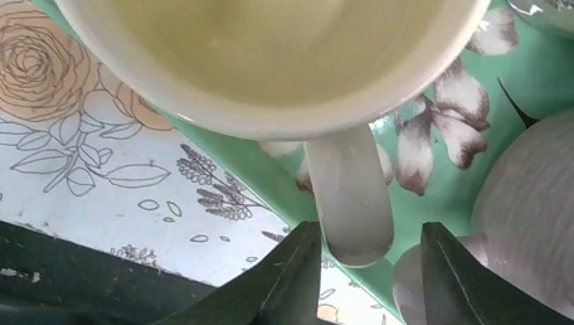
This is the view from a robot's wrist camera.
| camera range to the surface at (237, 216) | 8.0 in |
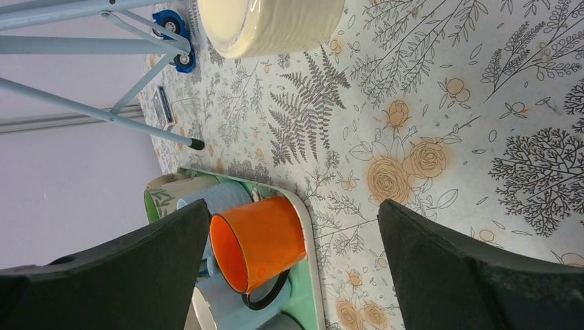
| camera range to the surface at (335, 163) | 11.2 in |
